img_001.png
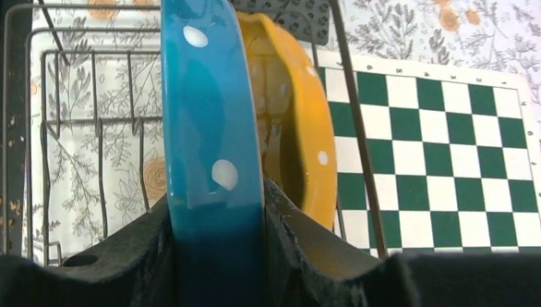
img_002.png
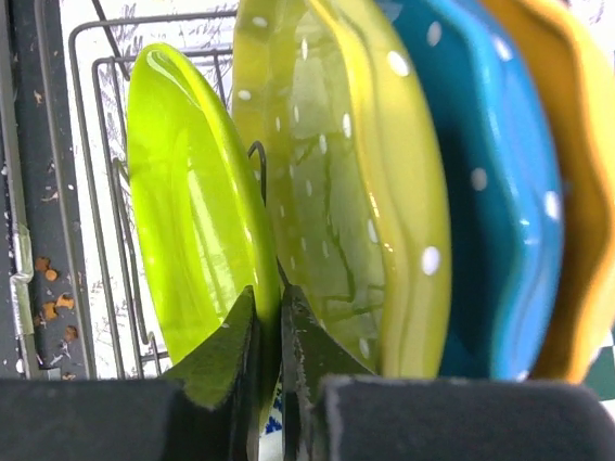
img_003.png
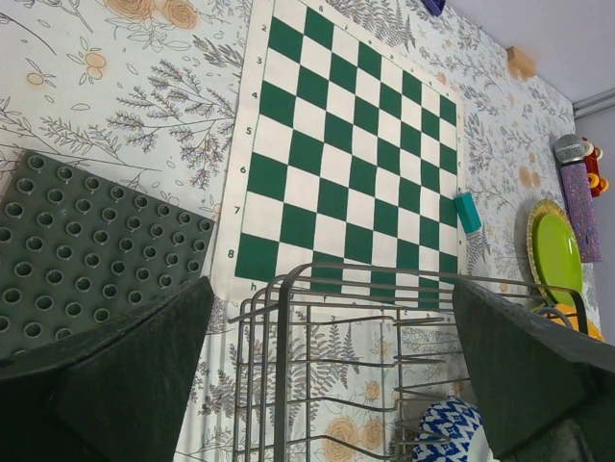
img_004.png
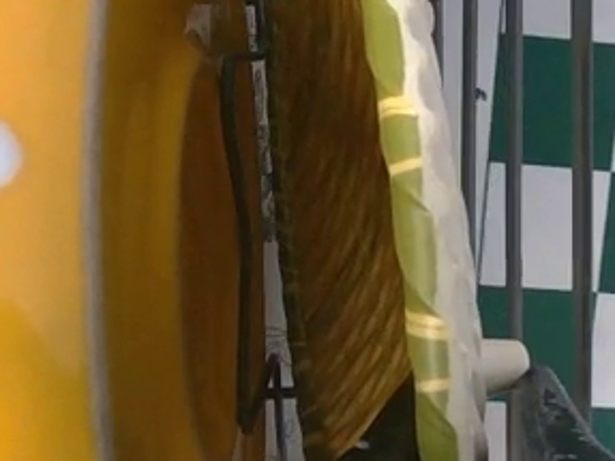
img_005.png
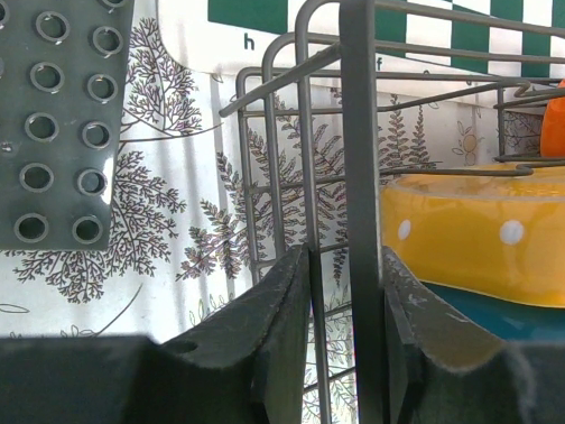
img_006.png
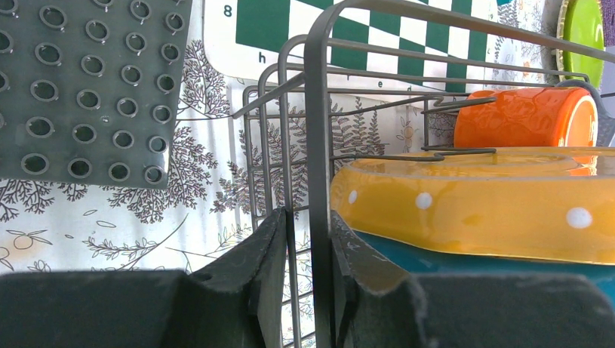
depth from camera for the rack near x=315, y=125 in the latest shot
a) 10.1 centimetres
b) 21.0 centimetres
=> a)
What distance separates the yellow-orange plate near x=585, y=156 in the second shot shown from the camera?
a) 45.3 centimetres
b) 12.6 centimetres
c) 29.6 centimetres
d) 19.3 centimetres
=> b)
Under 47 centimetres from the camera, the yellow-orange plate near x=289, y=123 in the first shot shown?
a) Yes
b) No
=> a)
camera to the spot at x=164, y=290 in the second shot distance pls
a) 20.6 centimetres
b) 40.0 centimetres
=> a)
